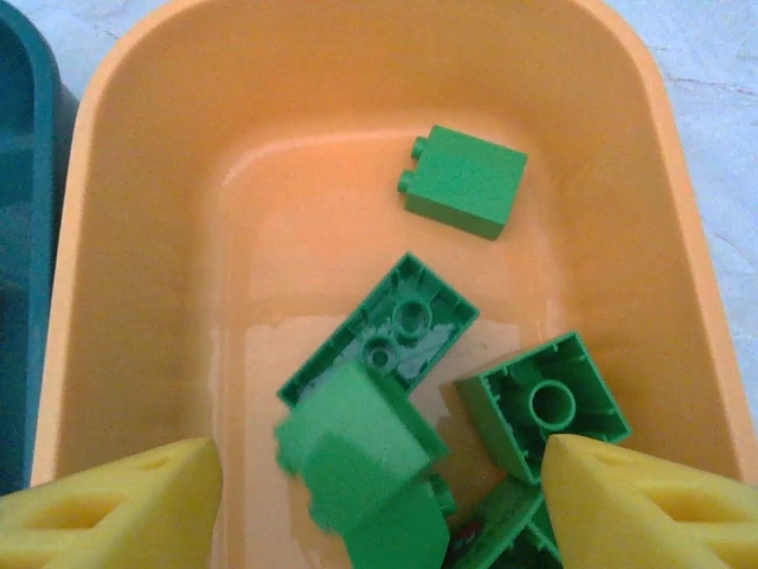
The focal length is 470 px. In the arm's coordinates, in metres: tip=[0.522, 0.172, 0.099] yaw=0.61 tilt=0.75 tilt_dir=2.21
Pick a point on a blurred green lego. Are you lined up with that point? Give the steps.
Blurred green lego: pixel (357, 455)
Spot straight below the gripper: (384, 453)
Error right in the image ≈ -0.008 m
Error up in the image ≈ -0.001 m
Image right, in the arm's axes = (cos(yaw), sin(yaw)) = (cos(0.61), sin(0.61)) = (0.820, 0.573)
Image up, in the arm's axes = (-sin(yaw), cos(yaw)) = (-0.573, 0.820)
Move = error right × image right + error up × image up = -0.008 × (0.820, 0.573) + (-0.001) × (-0.573, 0.820) = (-0.006, -0.005) m
New position = tip + move = (0.522, 0.172) + (-0.006, -0.005) = (0.516, 0.167) m
Length of the move = √((-0.006)² + (-0.005)²) = 0.008 m
Lined up (within 0.02 m)? 0.008 < 0.02, so yes
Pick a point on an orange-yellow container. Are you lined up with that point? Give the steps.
Orange-yellow container: pixel (143, 237)
Spot straight below the gripper: (384, 453)
Error right in the image ≈ -0.076 m
Error up in the image ≈ 0.065 m
Image right, in the arm's axes = (cos(yaw), sin(yaw)) = (cos(0.61), sin(0.61)) = (0.820, 0.573)
Image up, in the arm's axes = (-sin(yaw), cos(yaw)) = (-0.573, 0.820)
Move = error right × image right + error up × image up = -0.076 × (0.820, 0.573) + 0.065 × (-0.573, 0.820) = (-0.100, 0.010) m
New position = tip + move = (0.522, 0.172) + (-0.100, 0.010) = (0.422, 0.182) m
Length of the move = √((-0.100)² + 0.010²) = 0.100 m
Lined up (within 0.02 m)? 0.100 ≥ 0.02, so no
